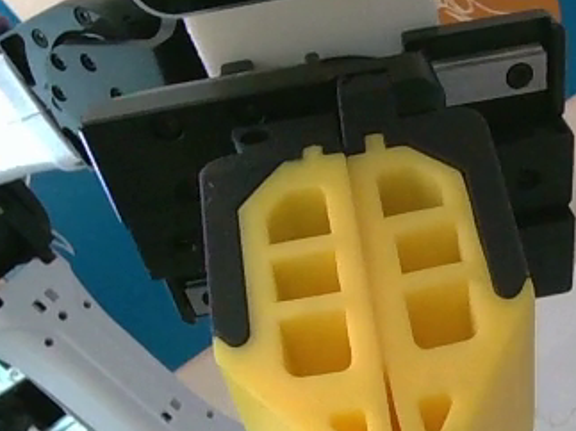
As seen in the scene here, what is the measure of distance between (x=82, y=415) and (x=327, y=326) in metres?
0.398

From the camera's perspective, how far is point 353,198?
12.1 cm

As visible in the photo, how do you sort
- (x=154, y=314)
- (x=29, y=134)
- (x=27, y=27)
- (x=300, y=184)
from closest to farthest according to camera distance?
(x=300, y=184) < (x=27, y=27) < (x=29, y=134) < (x=154, y=314)

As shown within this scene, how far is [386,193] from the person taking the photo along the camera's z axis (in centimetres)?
12.3

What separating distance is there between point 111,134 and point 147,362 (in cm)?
36.9

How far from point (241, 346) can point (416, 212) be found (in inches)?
1.42

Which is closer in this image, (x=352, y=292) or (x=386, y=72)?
(x=352, y=292)

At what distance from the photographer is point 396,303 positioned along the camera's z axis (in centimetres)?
10.8

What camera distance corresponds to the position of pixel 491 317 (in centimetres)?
10.3

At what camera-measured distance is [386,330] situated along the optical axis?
0.106m

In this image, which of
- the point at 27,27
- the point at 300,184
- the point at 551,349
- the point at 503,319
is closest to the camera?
the point at 503,319

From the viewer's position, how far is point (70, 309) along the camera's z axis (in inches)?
18.40

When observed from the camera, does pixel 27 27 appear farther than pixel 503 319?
Yes

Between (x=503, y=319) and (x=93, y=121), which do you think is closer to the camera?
(x=503, y=319)

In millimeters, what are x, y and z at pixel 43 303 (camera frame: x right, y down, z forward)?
(-149, 55, 457)

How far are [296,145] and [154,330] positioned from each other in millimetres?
716

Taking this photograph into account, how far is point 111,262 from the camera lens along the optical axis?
0.792 m

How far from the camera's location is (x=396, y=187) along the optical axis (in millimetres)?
123

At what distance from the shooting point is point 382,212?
0.118 metres

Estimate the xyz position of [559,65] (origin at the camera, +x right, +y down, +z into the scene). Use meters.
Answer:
(0.060, -0.033, 0.150)

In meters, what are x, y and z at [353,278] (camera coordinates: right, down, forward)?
(0.011, 0.010, 0.111)

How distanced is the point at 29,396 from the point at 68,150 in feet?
4.018
